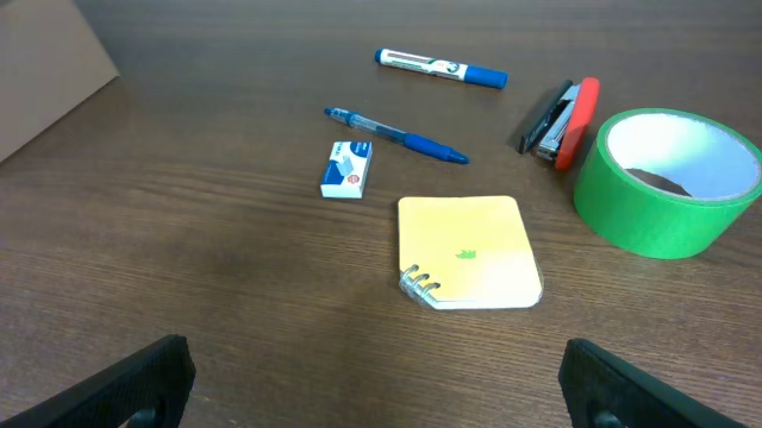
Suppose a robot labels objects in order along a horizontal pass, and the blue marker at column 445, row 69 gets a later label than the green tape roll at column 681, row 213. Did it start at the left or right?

right

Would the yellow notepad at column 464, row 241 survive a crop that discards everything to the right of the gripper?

no

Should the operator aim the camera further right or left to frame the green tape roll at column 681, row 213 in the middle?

right

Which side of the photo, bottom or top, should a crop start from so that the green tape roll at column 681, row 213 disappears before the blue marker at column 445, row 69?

bottom

